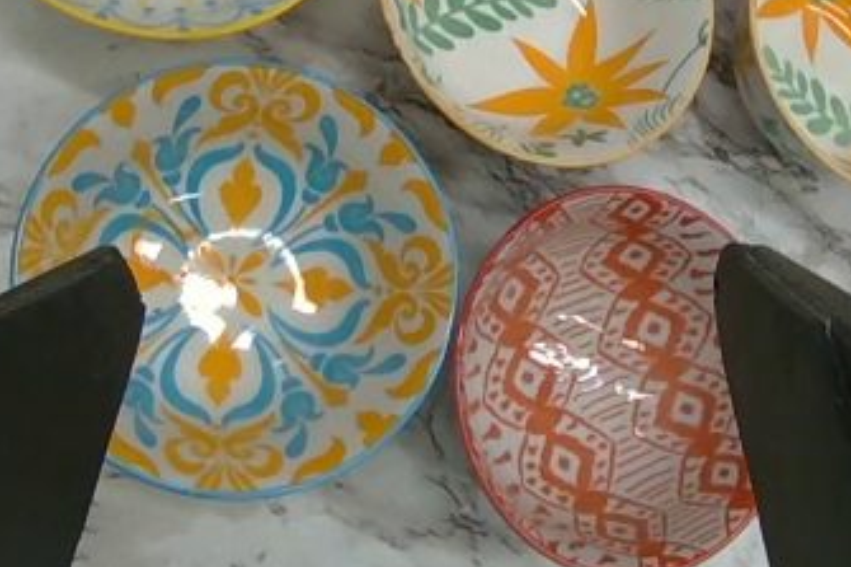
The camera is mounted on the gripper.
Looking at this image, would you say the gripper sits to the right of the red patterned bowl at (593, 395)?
No.

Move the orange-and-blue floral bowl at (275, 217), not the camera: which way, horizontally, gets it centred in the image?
Right.

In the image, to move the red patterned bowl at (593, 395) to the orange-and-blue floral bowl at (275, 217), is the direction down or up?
Up.

